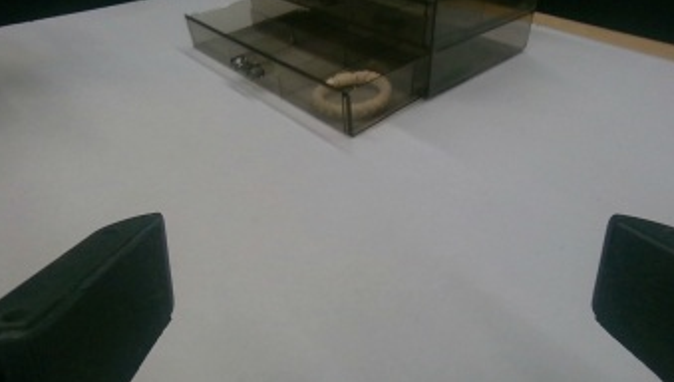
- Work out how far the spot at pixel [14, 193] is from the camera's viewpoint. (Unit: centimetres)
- 24.5 centimetres
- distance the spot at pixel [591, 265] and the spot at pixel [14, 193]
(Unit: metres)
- 0.305 metres
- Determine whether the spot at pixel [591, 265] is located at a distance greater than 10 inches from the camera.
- no
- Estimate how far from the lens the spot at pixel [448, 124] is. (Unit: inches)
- 11.5 inches
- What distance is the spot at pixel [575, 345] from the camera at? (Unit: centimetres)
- 16.3 centimetres
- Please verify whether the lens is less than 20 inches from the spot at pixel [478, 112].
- yes
